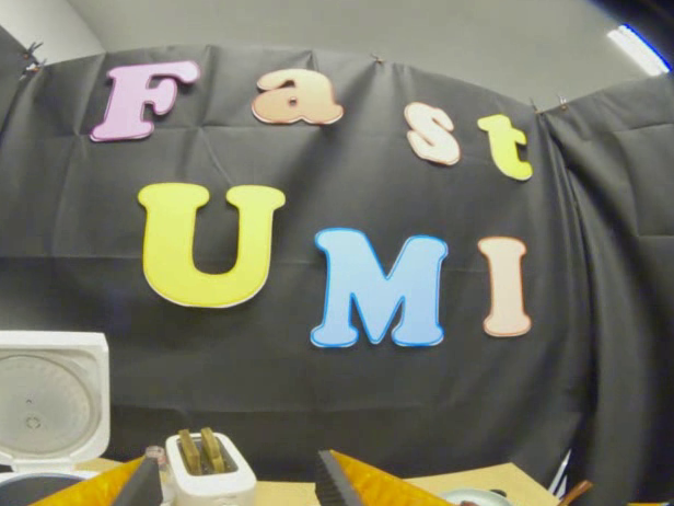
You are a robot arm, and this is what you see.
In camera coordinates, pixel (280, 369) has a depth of 78.4 cm.
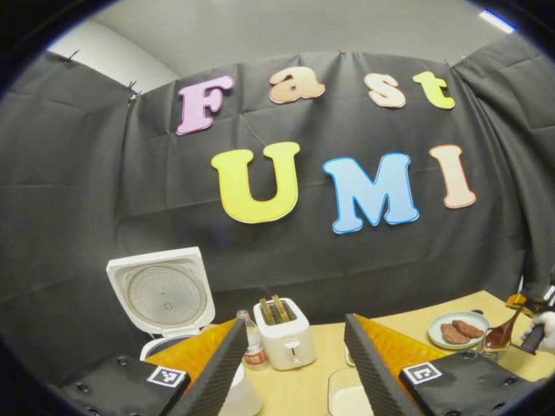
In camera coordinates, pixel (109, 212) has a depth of 80.5 cm.
